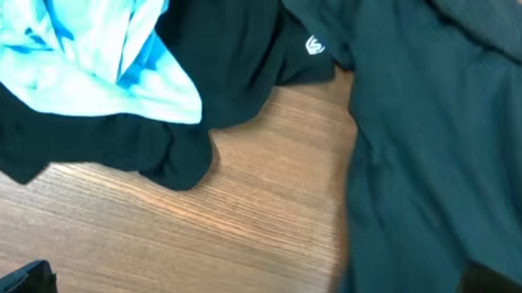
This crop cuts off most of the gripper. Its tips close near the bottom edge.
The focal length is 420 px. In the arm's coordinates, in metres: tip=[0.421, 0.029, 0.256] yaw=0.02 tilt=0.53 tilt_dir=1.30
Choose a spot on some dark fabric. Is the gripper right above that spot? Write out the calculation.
Dark fabric: pixel (231, 35)
Spot straight below the gripper: (205, 189)
Offset right in the image ≈ 0.018 m
Offset up in the image ≈ 0.127 m
Image right, in the arm's axes = (cos(yaw), sin(yaw)) = (cos(0.02), sin(0.02)) = (1.000, 0.020)
Image up, in the arm's axes = (-sin(yaw), cos(yaw)) = (-0.020, 1.000)
Move = offset right * image right + offset up * image up = 0.018 * (1.000, 0.020) + 0.127 * (-0.020, 1.000) = (0.015, 0.127) m
Goal = tip + move = (0.421, 0.029) + (0.015, 0.127) = (0.436, 0.156) m
Distance to move = sqrt(0.015^2 + 0.127^2) = 0.128 m
Lined up (within 0.02 m)? 0.128 >= 0.02, so no
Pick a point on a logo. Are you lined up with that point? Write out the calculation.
Logo: pixel (314, 46)
Spot straight below the gripper: (205, 189)
Offset right in the image ≈ 0.093 m
Offset up in the image ≈ 0.127 m
Image right, in the arm's axes = (cos(yaw), sin(yaw)) = (cos(0.02), sin(0.02)) = (1.000, 0.020)
Image up, in the arm's axes = (-sin(yaw), cos(yaw)) = (-0.020, 1.000)
Move = offset right * image right + offset up * image up = 0.093 * (1.000, 0.020) + 0.127 * (-0.020, 1.000) = (0.090, 0.129) m
Goal = tip + move = (0.421, 0.029) + (0.090, 0.129) = (0.511, 0.158) m
Distance to move = sqrt(0.090^2 + 0.129^2) = 0.157 m
Lined up (within 0.02 m)? 0.157 >= 0.02, so no
